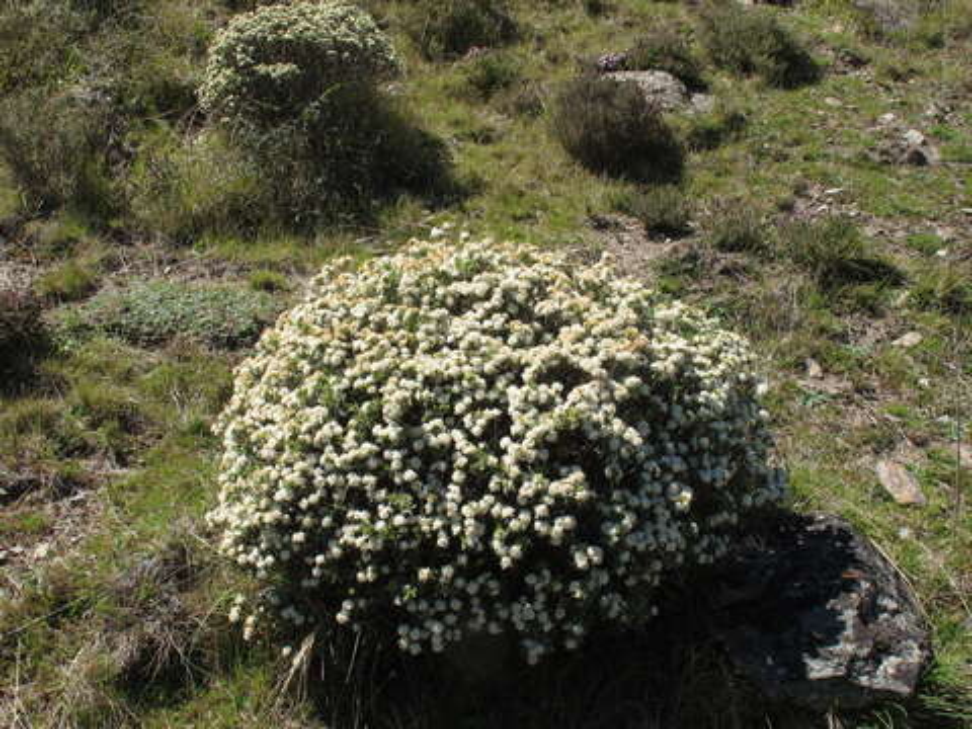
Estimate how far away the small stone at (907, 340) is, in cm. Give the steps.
Opposite edges: (895, 346), (921, 333)
Real span ≈ 19.3 cm
Apparent span = sqrt((921 - 895)^2 + (346 - 333)^2) = 29 px
Focal length ≈ 990 px
Depth = focal length * real span / apparent span = 990 * 19.3 / 29 = 658.9 cm
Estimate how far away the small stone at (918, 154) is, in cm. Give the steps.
Opposite edges: (902, 159), (938, 157)
Real span ≈ 31.5 cm
Apparent span = sqrt((938 - 902)^2 + (159 - 157)^2) = 36 px
Depth = focal length * real span / apparent span = 990 * 31.5 / 36 = 866.2 cm
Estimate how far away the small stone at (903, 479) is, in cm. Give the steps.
Opposite edges: (879, 460), (918, 504)
Real span ≈ 32.5 cm
Apparent span = sqrt((918 - 879)^2 + (504 - 460)^2) = 59 px
Depth = focal length * real span / apparent span = 990 * 32.5 / 59 = 545.3 cm
